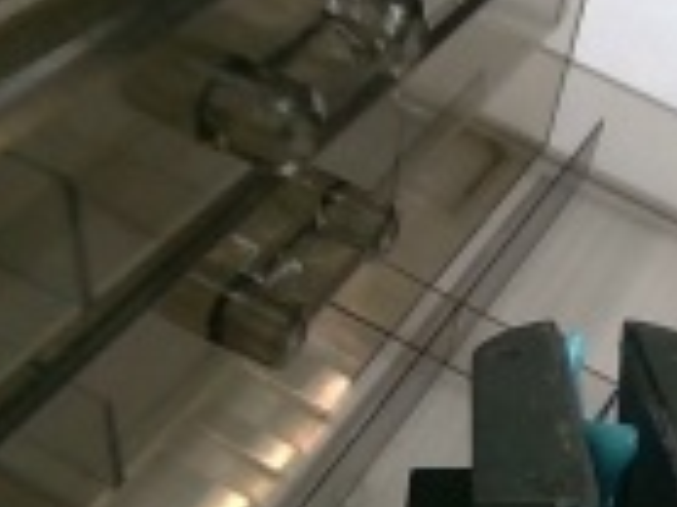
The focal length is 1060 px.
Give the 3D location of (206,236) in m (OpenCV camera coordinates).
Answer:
(-0.016, -0.002, 0.134)

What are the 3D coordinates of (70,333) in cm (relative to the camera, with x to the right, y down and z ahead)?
(-2.8, 0.9, 11.7)

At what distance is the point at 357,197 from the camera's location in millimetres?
159

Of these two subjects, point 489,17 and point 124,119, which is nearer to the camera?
point 124,119

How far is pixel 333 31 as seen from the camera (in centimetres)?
13.4

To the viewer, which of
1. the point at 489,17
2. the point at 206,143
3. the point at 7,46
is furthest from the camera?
the point at 489,17

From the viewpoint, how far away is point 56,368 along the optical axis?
0.117 meters

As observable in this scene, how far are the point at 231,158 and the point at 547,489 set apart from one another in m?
0.071

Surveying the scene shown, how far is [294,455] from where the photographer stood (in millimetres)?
191

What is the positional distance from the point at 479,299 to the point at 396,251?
0.83 inches

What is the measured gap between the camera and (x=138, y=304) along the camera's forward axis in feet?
0.418

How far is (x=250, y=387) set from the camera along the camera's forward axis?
0.201m

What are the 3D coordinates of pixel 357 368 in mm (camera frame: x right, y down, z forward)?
(4, 22, 206)

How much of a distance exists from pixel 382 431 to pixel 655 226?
9.1 cm

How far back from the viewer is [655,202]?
0.244 meters

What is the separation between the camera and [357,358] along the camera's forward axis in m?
0.208

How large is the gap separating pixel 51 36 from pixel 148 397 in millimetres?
52

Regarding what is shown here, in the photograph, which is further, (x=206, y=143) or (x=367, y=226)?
(x=367, y=226)

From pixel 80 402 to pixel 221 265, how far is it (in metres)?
0.027

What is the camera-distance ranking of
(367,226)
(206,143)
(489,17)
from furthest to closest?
(489,17) → (367,226) → (206,143)

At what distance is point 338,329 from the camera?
0.212 m

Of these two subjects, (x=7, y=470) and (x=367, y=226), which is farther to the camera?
(x=367, y=226)

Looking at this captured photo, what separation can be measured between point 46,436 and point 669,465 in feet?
0.234
